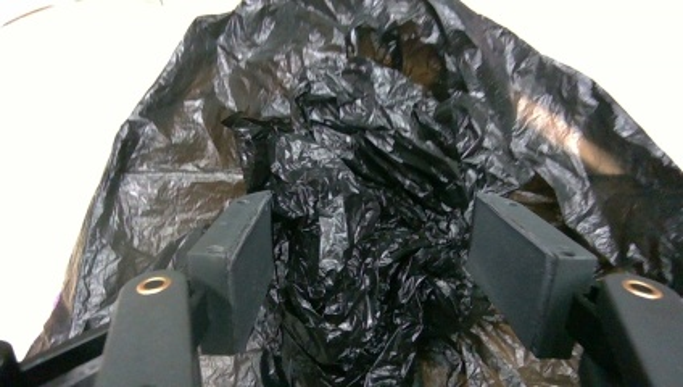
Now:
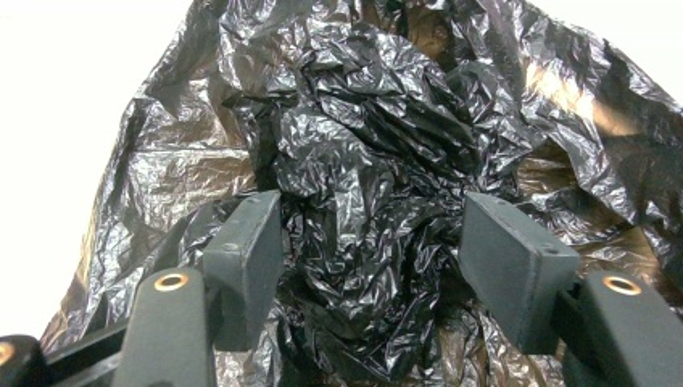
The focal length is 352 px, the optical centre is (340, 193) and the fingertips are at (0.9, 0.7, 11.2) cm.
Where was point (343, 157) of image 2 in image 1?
[332, 184]
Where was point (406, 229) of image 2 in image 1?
[387, 260]
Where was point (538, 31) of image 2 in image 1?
[529, 67]
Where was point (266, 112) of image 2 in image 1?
[263, 134]
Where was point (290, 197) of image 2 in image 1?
[279, 218]
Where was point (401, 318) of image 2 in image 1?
[382, 349]
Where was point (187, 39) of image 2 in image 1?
[184, 60]
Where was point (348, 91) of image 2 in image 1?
[340, 122]
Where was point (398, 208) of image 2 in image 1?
[382, 239]
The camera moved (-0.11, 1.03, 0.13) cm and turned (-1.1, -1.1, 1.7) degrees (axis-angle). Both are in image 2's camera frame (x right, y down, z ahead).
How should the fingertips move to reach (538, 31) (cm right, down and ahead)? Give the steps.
Same point in image 1: (529, 67)
Lens distortion: small
Corrected for the turn = (529, 67) rotated by (1.1, 1.1, -1.7) degrees = (535, 52)
Disparity in y = 52 - 31 = 21 px
Pixels from centre = 52 - 193 = -141 px
Depth = (focal length · move down - pixels from centre · move ahead) / disparity = (352 · 1.03 - (-141) · 0.13) / 21 = (362.56 - (-18.33)) / 21 = 380.89 / 21 = 18.1 cm
Right of the camera = (x - centre x) · depth / focal length = (538 - 340) · 18.1 / 352 = 10.2 cm
Down from the camera = (y - centre y) · depth / focal length = (31 - 193) · 18.1 / 352 = -8.3 cm
From the fingertips = (right, down, depth) - fingertips = (10.2, -8.3, 18.1) - (0.9, 0.7, 11.2) = (9.3, -9.0, 6.9) cm
If I closed now, would that point be between the fingertips? no
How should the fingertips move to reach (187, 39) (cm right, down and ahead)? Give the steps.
Same point in image 1: (184, 60)
Lens distortion: small
Corrected for the turn = (184, 60) rotated by (1.1, 1.1, -1.7) degrees = (187, 58)
Disparity in y = 58 - 39 = 19 px
Pixels from centre = 58 - 193 = -135 px
Depth = (focal length · move down - pixels from centre · move ahead) / disparity = (352 · 1.03 - (-135) · 0.13) / 19 = (362.56 - (-17.55)) / 19 = 380.11 / 19 = 20.0 cm
Right of the camera = (x - centre x) · depth / focal length = (187 - 340) · 20.0 / 352 = -8.7 cm
Down from the camera = (y - centre y) · depth / focal length = (39 - 193) · 20.0 / 352 = -8.8 cm
From the fingertips = (right, down, depth) - fingertips = (-8.7, -8.8, 20.0) - (0.9, 0.7, 11.2) = (-9.6, -9.5, 8.8) cm
If I closed now, would that point be between the fingertips? no
